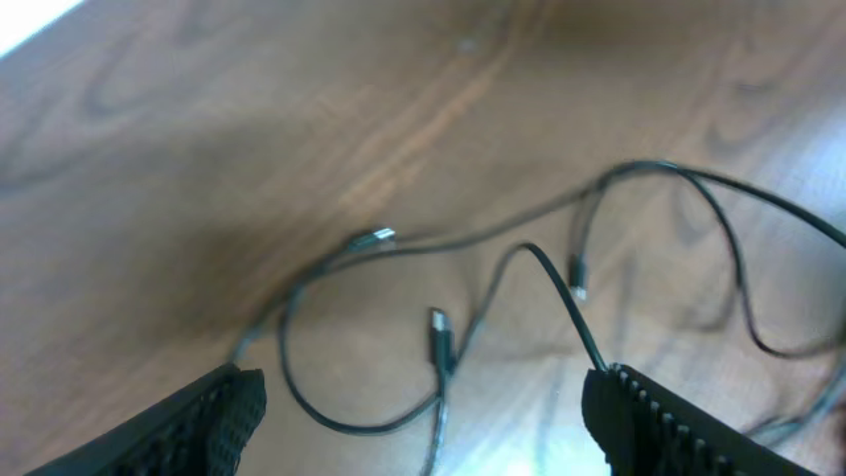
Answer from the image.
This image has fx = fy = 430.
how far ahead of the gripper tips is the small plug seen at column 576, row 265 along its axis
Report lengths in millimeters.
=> Approximately 229 mm.
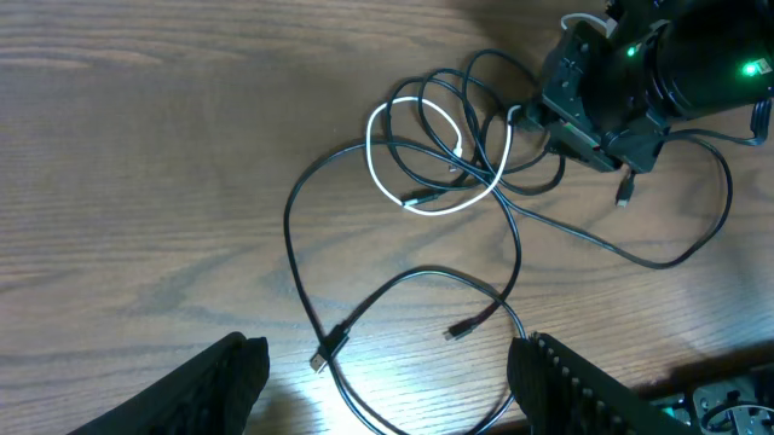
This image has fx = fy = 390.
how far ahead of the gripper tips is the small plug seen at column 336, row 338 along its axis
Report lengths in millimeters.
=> Approximately 194 mm.
